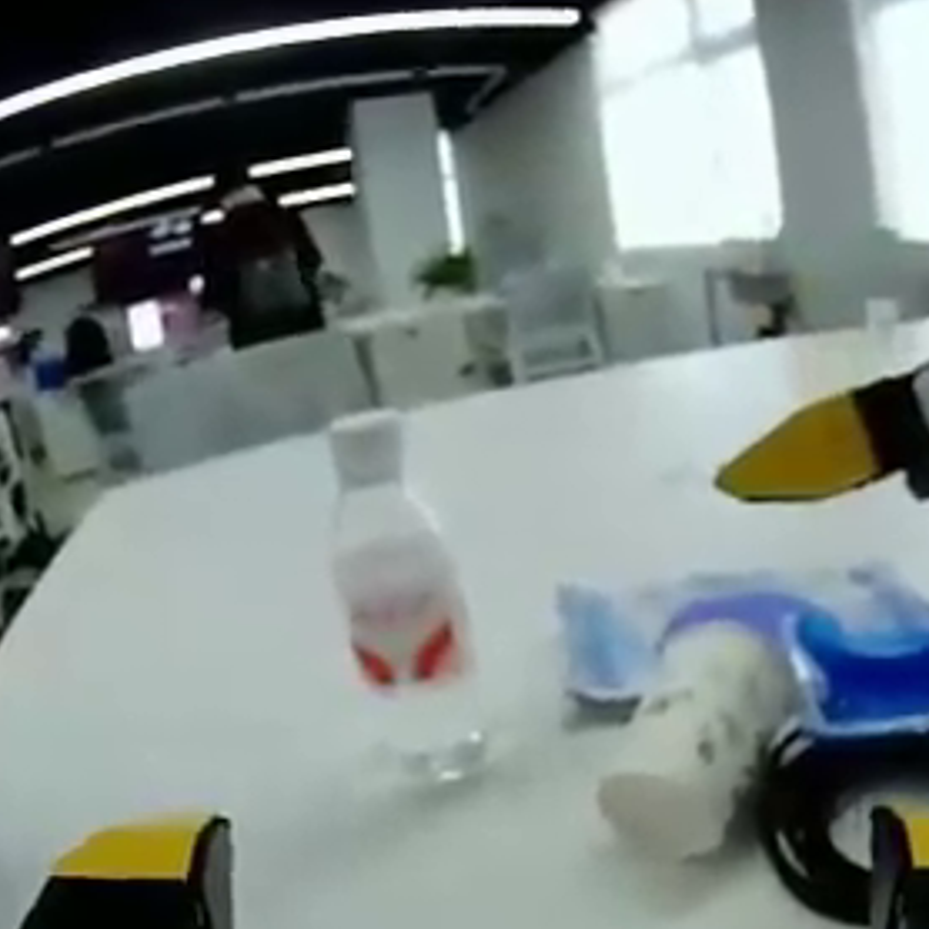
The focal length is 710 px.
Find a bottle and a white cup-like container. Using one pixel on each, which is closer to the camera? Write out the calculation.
Bottle: at (395, 573), depth ≈ 28.8 cm
White cup-like container: at (706, 723), depth ≈ 26.0 cm
Comparison: 26.0 < 28.8
Closer to the camera: white cup-like container
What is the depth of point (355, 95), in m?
5.11
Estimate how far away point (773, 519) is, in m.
0.57
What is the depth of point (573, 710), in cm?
37.3
